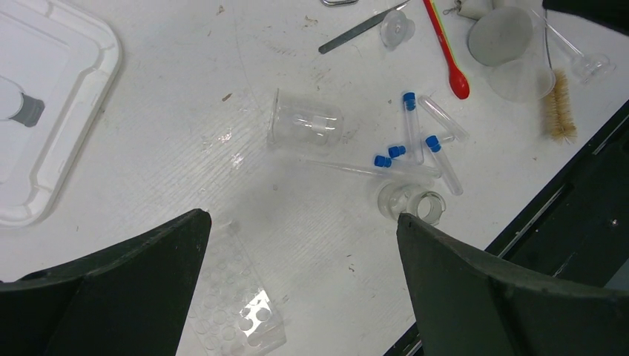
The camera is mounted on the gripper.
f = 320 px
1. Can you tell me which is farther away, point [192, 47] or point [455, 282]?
point [192, 47]
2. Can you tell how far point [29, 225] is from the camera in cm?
31.5 centimeters
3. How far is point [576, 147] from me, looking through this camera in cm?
42.4 centimeters
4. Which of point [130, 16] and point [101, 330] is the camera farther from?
point [130, 16]
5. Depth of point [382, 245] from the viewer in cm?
38.2 centimeters
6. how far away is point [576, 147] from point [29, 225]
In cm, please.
65.1 centimeters
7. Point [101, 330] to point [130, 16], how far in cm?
35.0 centimeters
